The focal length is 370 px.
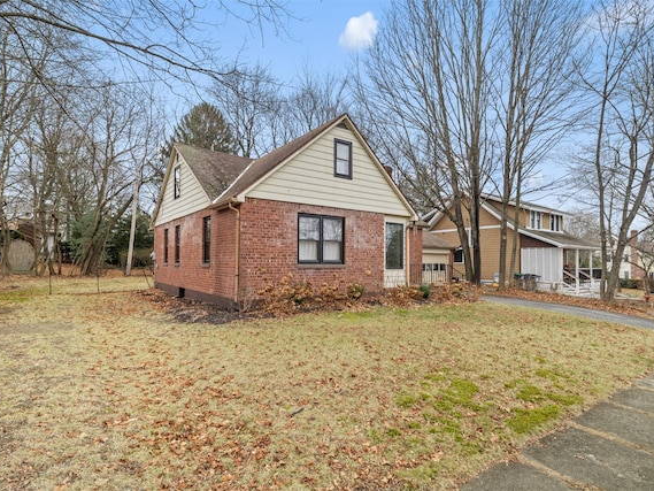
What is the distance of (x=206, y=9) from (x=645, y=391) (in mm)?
7496

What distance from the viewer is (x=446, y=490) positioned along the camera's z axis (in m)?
2.81

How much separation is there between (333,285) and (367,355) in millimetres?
5361

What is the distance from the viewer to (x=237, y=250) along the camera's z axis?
9919mm

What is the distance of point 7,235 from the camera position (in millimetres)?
22960

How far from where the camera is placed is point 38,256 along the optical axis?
25.0 metres

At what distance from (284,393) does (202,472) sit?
1586 millimetres

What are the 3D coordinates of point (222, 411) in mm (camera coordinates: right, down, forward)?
(-1154, 1829, 4076)

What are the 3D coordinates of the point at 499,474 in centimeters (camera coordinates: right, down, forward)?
(144, 192, 306)

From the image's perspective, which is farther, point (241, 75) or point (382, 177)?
point (382, 177)

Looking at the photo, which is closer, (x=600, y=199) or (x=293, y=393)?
(x=293, y=393)

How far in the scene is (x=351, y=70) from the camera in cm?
1975

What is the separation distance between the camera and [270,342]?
273 inches

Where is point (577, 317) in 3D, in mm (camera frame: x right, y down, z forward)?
(7390, 2136, 10722)

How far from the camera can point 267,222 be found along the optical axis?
1038 cm

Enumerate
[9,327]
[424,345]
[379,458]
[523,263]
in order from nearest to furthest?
[379,458], [424,345], [9,327], [523,263]

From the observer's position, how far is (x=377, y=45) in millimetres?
18762

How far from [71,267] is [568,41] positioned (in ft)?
112

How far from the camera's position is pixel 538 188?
18874 mm

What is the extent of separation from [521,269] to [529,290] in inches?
147

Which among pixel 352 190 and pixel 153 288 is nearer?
pixel 352 190

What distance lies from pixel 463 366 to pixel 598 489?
279 centimetres

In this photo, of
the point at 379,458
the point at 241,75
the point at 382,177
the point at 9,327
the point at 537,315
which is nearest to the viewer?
the point at 379,458
